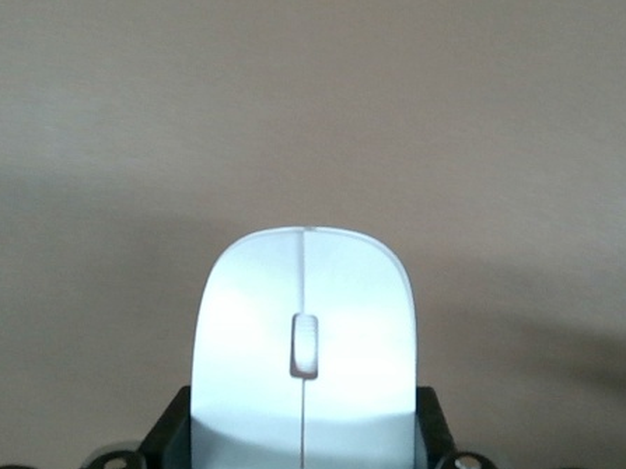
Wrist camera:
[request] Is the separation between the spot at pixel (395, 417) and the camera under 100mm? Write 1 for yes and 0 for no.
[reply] 0
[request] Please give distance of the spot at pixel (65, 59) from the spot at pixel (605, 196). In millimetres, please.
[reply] ~280mm
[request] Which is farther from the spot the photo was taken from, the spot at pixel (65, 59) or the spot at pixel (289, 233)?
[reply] the spot at pixel (65, 59)
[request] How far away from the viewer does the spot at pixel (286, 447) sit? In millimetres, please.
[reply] ~134mm
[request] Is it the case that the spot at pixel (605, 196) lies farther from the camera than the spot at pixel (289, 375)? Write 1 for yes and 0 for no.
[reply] 1
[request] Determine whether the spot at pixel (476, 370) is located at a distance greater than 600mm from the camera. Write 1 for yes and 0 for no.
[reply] 0
